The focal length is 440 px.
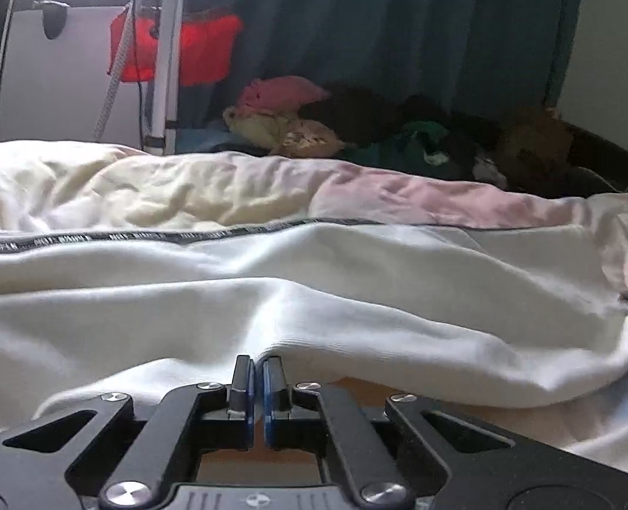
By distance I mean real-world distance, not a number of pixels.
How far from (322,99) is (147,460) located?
4.550ft

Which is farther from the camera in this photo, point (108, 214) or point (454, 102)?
point (454, 102)

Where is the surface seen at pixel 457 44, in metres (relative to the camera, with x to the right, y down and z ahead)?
(0.603, -0.841, 1.552)

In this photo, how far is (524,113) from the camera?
1.549 metres

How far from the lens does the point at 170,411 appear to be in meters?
0.086

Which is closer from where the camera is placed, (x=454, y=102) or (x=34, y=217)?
(x=34, y=217)

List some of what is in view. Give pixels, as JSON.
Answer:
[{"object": "white garment", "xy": [196, 299]}]

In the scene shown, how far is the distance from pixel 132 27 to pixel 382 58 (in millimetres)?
963

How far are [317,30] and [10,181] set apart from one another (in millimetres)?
1365

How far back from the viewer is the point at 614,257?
0.554 meters

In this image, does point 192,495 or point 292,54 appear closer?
point 192,495

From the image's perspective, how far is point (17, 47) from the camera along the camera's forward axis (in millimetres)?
1201

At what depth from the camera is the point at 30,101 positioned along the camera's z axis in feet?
4.267

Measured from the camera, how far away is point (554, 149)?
145.3cm

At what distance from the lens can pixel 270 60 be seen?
1445 millimetres

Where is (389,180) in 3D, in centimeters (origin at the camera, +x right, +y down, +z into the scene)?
(9.9, -9.7, 55.6)

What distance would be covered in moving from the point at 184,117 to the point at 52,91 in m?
0.567

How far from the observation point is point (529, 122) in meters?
1.496
